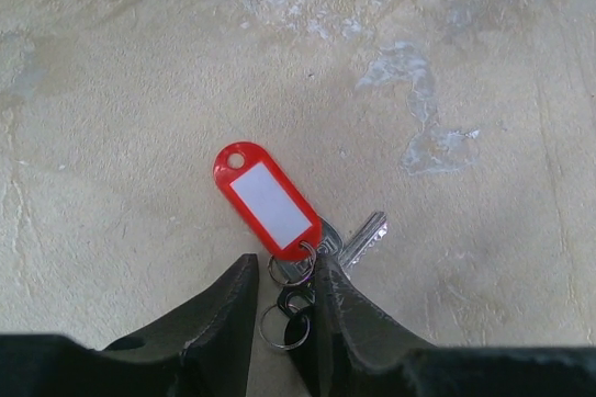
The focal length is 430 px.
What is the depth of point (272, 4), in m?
0.17
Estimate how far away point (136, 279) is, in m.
0.15
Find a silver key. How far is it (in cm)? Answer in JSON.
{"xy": [364, 237], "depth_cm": 16.3}
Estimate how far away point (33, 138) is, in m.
0.14
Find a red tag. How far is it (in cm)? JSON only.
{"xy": [269, 201], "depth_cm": 15.4}
